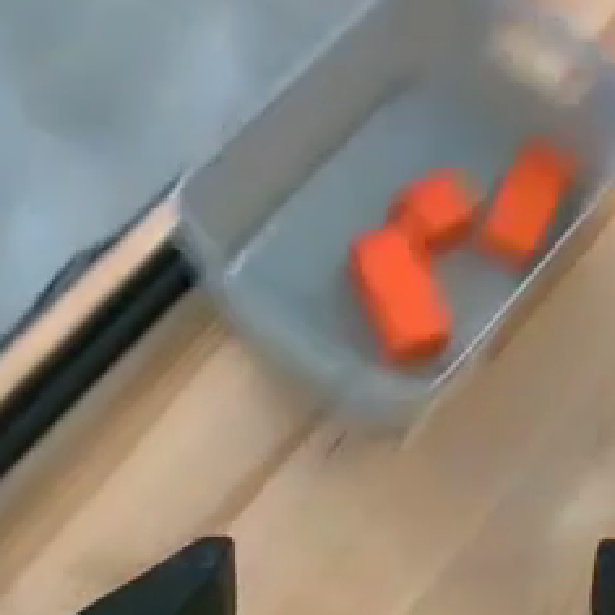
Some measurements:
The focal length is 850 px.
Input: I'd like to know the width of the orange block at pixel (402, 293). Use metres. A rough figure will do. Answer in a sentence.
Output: The real-world width of the orange block at pixel (402, 293) is close to 0.04 m.
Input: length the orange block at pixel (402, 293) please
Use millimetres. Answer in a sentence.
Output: A ruler laid along the orange block at pixel (402, 293) would read about 66 mm.
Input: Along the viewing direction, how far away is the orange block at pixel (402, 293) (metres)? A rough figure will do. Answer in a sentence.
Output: From the lens, the orange block at pixel (402, 293) is about 0.39 m away.
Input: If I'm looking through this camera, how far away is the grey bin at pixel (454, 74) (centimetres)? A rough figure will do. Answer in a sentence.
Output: Along the camera's viewing axis, the grey bin at pixel (454, 74) is 45 cm out.
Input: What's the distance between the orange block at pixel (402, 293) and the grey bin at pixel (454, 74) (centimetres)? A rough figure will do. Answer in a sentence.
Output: The direct distance between the orange block at pixel (402, 293) and the grey bin at pixel (454, 74) works out to 14 cm.
